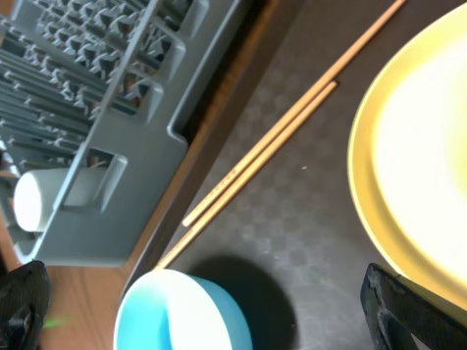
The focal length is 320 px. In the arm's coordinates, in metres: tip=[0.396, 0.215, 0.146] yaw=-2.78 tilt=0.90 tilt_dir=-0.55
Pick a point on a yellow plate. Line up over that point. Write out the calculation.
Yellow plate: at (434, 146)
Going straight down, the gripper lands at: (341, 271)
Error right in the image ~ 0.062 m
Error up in the image ~ 0.074 m
Image right, in the arm's axes = (cos(yaw), sin(yaw)) = (cos(-2.78), sin(-2.78)) = (-0.935, -0.354)
Image up, in the arm's axes = (-sin(yaw), cos(yaw)) = (0.354, -0.935)
Move = error right * image right + error up * image up = 0.062 * (-0.935, -0.354) + 0.074 * (0.354, -0.935) = (-0.032, -0.091) m
New position = tip + move = (0.396, 0.215) + (-0.032, -0.091) = (0.364, 0.124) m
Distance to move = sqrt((-0.032)**2 + (-0.091)**2) = 0.096 m
Lined up before moving (within 0.02 m)? 0.096 >= 0.02, so no
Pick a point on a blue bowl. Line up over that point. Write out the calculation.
Blue bowl: at (179, 315)
Going straight down, the gripper lands at: (341, 271)
Error right in the image ~ -0.140 m
Error up in the image ~ -0.042 m
Image right, in the arm's axes = (cos(yaw), sin(yaw)) = (cos(-2.78), sin(-2.78)) = (-0.935, -0.354)
Image up, in the arm's axes = (-sin(yaw), cos(yaw)) = (0.354, -0.935)
Move = error right * image right + error up * image up = -0.140 * (-0.935, -0.354) + (-0.042) * (0.354, -0.935) = (0.116, 0.089) m
New position = tip + move = (0.396, 0.215) + (0.116, 0.089) = (0.512, 0.304) m
Distance to move = sqrt(0.116**2 + 0.089**2) = 0.146 m
Lined up before moving (within 0.02 m)? 0.146 >= 0.02, so no
